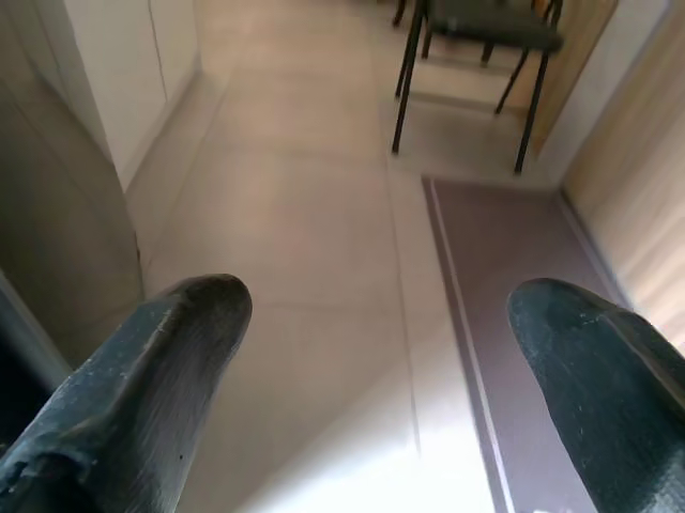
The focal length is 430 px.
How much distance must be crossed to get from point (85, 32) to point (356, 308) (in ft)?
2.705

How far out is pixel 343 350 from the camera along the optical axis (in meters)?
0.910

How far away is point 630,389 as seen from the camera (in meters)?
0.065

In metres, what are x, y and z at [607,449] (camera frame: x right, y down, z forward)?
(0.043, 0.032, 0.070)

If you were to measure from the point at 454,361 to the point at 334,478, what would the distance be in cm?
34.9

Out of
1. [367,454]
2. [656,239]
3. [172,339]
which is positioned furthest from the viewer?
[656,239]

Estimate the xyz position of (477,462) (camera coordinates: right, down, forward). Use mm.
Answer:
(251, 391, 799)

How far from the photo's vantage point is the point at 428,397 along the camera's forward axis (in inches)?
34.18

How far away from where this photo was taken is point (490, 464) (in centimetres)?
79.9

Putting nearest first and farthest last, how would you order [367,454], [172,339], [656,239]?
[172,339] < [367,454] < [656,239]

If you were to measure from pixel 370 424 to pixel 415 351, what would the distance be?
193mm

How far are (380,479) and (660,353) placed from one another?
79.4 cm

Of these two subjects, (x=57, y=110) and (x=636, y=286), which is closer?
(x=57, y=110)

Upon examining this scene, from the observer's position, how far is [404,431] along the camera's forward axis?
2.680 ft

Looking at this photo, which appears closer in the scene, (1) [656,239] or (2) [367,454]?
(2) [367,454]

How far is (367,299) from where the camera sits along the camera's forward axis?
1.016 meters

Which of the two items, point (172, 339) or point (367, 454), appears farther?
point (367, 454)

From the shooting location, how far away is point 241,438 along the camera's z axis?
78.2cm

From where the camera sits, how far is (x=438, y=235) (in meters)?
1.219

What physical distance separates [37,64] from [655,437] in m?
1.023

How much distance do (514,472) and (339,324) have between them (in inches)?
17.23

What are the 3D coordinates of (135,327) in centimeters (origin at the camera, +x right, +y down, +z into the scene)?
(-3.4, 1.2, 7.0)

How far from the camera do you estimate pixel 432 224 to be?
1.248 m
